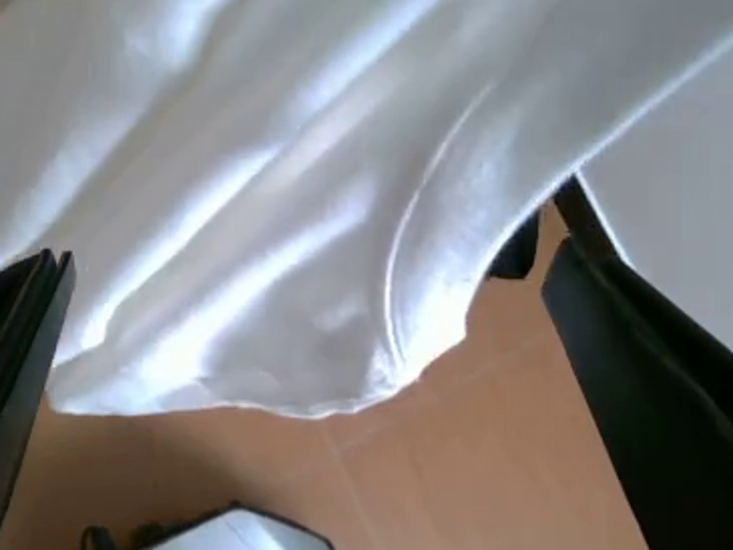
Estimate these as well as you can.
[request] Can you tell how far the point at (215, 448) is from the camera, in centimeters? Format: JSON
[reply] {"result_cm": 121.4}
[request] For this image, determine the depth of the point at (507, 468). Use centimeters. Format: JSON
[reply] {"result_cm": 146.6}
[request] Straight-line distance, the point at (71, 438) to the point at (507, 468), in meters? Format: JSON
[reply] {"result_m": 0.906}
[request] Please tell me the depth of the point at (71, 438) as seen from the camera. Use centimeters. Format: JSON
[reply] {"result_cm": 111.0}
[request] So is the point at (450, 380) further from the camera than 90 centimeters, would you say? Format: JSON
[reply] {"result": true}
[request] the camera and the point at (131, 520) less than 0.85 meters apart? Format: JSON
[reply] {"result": false}
